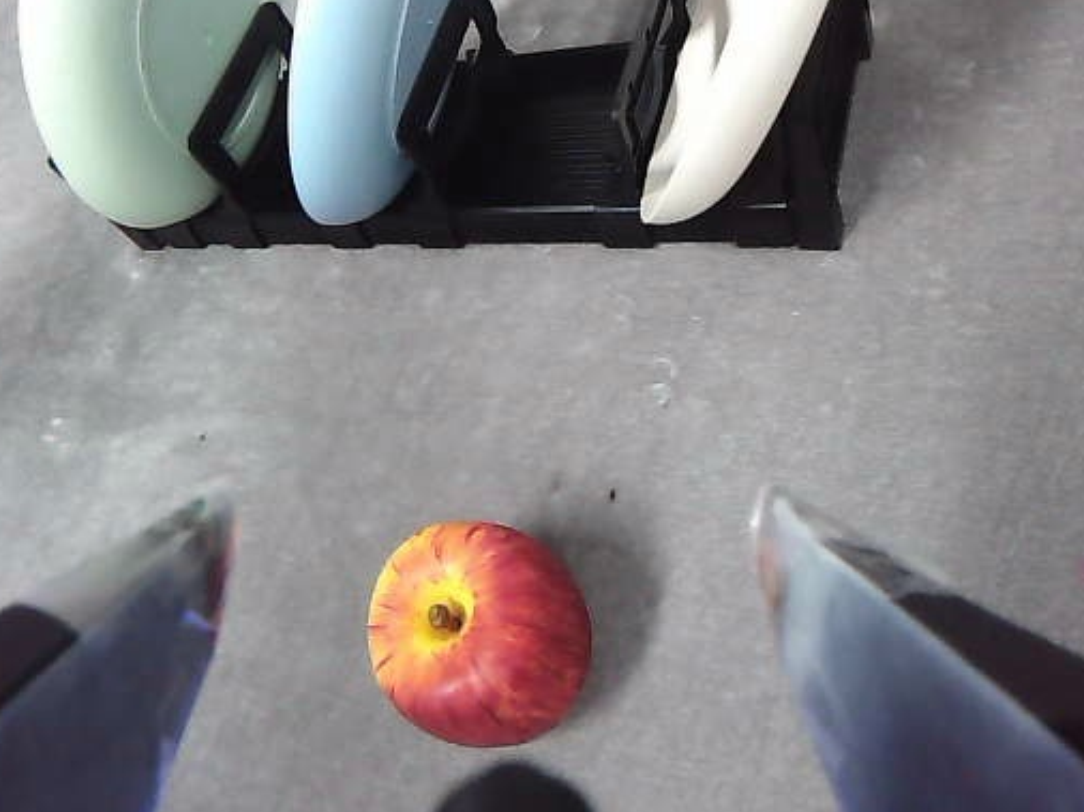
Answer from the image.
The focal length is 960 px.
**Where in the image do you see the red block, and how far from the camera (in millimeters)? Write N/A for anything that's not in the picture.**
N/A

**Give a pixel on the apple, and its distance along the optical axis in millimeters. Write N/A for anything that's not in the picture.**
(478, 630), 294 millimeters

